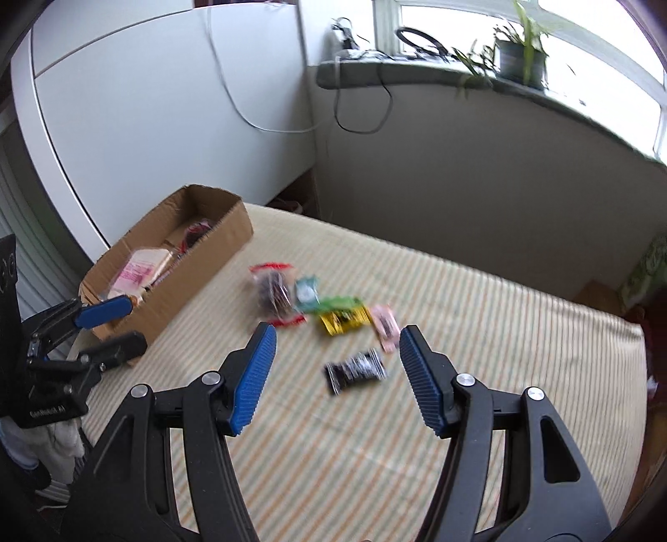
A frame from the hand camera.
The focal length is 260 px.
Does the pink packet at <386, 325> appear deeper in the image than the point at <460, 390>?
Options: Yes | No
Yes
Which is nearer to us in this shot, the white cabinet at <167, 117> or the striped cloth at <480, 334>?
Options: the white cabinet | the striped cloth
the striped cloth
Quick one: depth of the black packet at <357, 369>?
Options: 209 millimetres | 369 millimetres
209 millimetres
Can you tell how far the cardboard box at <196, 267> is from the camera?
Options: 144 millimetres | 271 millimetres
271 millimetres
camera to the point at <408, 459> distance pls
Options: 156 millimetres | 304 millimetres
156 millimetres
